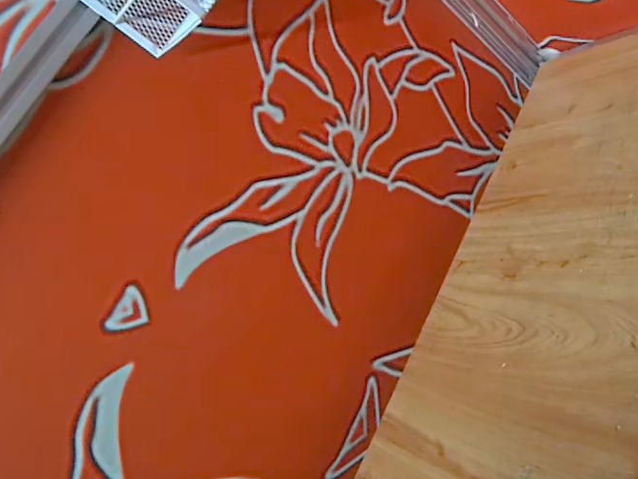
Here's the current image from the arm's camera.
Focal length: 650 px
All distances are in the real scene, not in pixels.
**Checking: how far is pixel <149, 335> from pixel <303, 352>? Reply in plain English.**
Close to 0.150 meters.

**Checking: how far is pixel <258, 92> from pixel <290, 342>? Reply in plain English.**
Close to 0.242 meters.

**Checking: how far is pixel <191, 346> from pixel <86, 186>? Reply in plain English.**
Close to 0.163 meters.

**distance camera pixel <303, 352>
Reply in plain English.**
It's roughly 0.705 meters from the lens.

